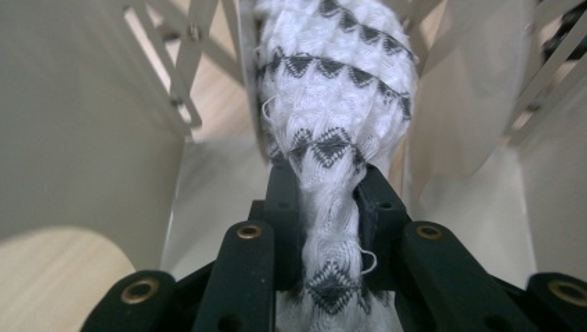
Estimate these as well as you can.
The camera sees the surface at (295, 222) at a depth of 7.6 cm.
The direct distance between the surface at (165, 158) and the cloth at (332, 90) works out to 17.8 cm.
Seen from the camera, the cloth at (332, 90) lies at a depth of 9.1 cm.
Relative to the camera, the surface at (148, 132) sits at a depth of 21.1 cm.
